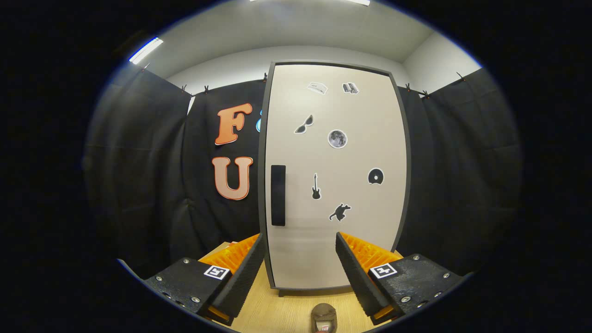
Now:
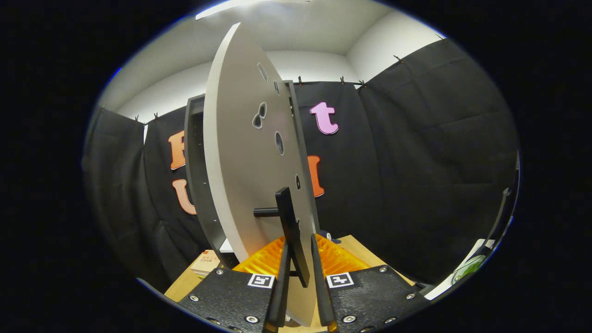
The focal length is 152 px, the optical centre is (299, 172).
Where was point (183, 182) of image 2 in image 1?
[226, 160]
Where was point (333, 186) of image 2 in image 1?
hidden
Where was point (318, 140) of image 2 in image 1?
hidden
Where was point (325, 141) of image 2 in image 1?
hidden
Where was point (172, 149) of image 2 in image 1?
[220, 124]
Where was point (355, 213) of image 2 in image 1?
hidden
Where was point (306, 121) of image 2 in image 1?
hidden
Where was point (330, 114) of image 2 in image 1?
hidden
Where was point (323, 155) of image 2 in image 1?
hidden
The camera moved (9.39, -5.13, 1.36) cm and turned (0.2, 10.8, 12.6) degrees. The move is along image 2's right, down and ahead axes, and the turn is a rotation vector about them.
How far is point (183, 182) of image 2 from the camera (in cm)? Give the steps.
In image 1: (226, 160)
Lens distortion: too large to triangulate
Depth by eye: about 73.8 cm
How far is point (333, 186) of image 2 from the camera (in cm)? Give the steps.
In image 1: hidden, so can't triangulate
Depth by eye: about 70.5 cm
